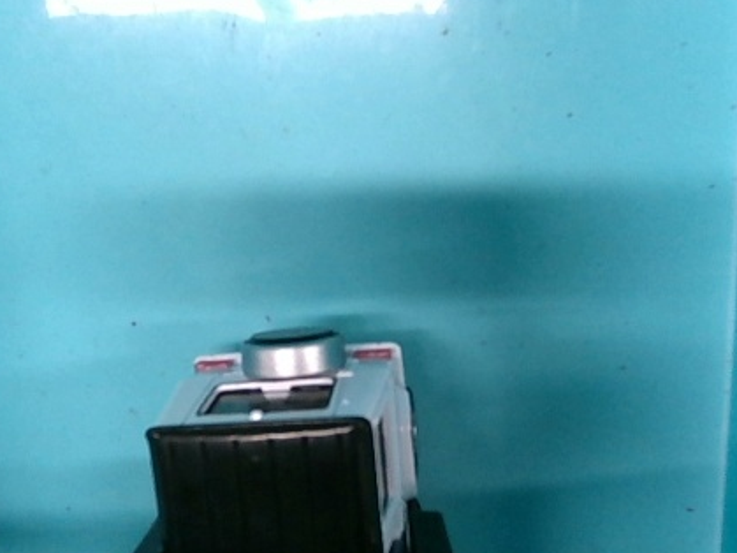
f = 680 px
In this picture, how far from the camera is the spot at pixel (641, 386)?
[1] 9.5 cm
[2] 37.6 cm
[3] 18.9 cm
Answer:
3
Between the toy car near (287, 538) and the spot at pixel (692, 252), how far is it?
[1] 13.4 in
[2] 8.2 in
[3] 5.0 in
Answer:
3
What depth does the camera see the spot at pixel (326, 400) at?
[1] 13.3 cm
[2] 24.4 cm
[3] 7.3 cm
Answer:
1
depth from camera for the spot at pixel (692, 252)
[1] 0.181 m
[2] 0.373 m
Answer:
1
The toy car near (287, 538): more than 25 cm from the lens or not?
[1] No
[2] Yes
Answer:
1
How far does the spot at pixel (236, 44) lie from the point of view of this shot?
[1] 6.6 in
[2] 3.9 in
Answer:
1
